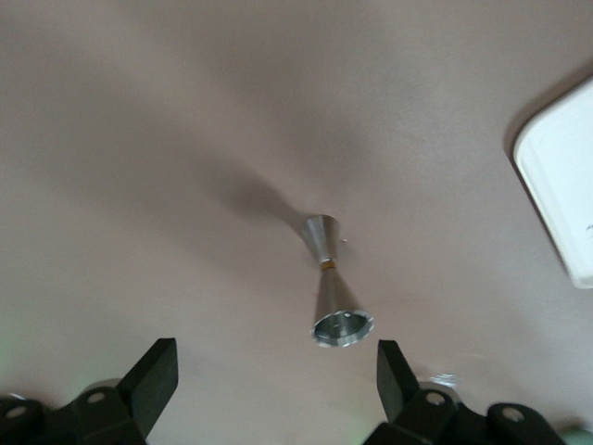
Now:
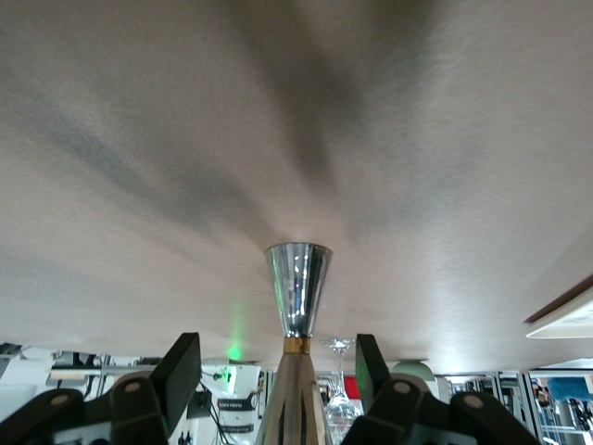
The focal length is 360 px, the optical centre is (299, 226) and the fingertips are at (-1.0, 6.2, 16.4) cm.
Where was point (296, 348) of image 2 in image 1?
[326, 266]
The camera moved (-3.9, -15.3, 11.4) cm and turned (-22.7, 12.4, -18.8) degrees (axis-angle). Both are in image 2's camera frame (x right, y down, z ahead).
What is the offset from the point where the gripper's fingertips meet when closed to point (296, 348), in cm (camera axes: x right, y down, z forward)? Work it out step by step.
In image 1: (326, 266)
Lens distortion: small
With the camera's turn undone = (326, 266) rotated by (22.7, -12.4, 18.8) degrees = (257, 116)
Parallax in y = 116 - 348 = -232 px
Pixels from centre = 116 - 226 = -110 px
Depth = (focal length * move down - pixels from centre * move ahead) / parallax = (360 * (-15.3) - (-110) * 11.4) / (-232) = (-5508 - (-1254)) / (-232) = -4254 / (-232) = 18.3 cm
Right of the camera = (x - centre x) * depth / focal length = (296 - 299) * 18.3 / 360 = -0.2 cm
Down from the camera = (y - centre y) * depth / focal length = (348 - 226) * 18.3 / 360 = 6.2 cm
From the fingertips = (right, down, depth) - fingertips = (-0.2, 6.2, 18.3) - (-1.0, 6.2, 16.4) = (0.8, 0.0, 1.9) cm
Between the fingers? no
